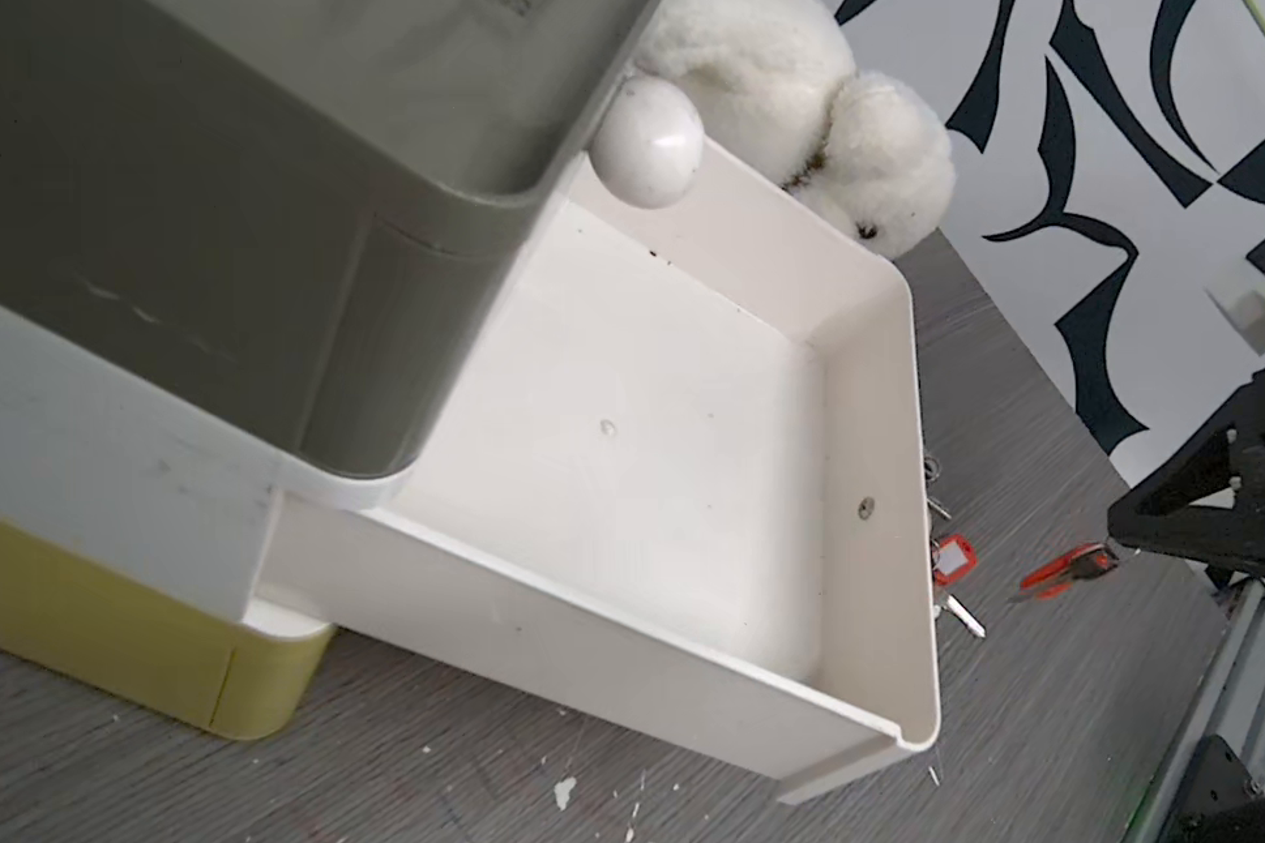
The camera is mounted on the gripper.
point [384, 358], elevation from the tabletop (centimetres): 17.8
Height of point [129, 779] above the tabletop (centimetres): 0.0
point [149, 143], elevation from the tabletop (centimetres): 19.5
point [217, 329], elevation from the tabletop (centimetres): 16.7
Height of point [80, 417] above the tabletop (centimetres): 12.5
